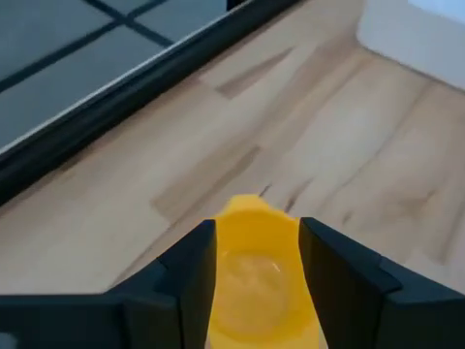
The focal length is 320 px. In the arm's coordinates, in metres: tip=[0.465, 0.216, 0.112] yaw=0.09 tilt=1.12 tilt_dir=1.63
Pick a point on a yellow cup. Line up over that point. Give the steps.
Yellow cup: at (257, 281)
Spot straight below the gripper: (237, 317)
Gap right in the picture ≈ 0.012 m
Gap up in the picture ≈ 0.019 m
Picture right, in the arm's axes = (cos(yaw), sin(yaw)) = (cos(0.09), sin(0.09)) = (0.996, 0.090)
Picture up, in the arm's axes = (-sin(yaw), cos(yaw)) = (-0.090, 0.996)
Move = gap right · picture right + gap up · picture up = 0.012 · (0.996, 0.090) + 0.019 · (-0.090, 0.996) = (0.010, 0.020) m
Target = tip + move = (0.465, 0.216) + (0.010, 0.020) = (0.475, 0.236) m
Distance to move = √(0.010² + 0.020²) = 0.022 m
Lined up to begin with (within 0.02 m)? 0.022 ≥ 0.02, so no
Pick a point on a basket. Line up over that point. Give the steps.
Basket: at (458, 48)
Spot straight below the gripper: (237, 317)
Gap right in the picture ≈ 0.199 m
Gap up in the picture ≈ 0.217 m
Picture right, in the arm's axes = (cos(yaw), sin(yaw)) = (cos(0.09), sin(0.09)) = (0.996, 0.090)
Picture up, in the arm's axes = (-sin(yaw), cos(yaw)) = (-0.090, 0.996)
Move = gap right · picture right + gap up · picture up = 0.199 · (0.996, 0.090) + 0.217 · (-0.090, 0.996) = (0.179, 0.234) m
Target = tip + move = (0.465, 0.216) + (0.179, 0.234) = (0.644, 0.450) m
Distance to move = √(0.179² + 0.234²) = 0.295 m
Lined up to begin with (within 0.02 m)? 0.295 ≥ 0.02, so no
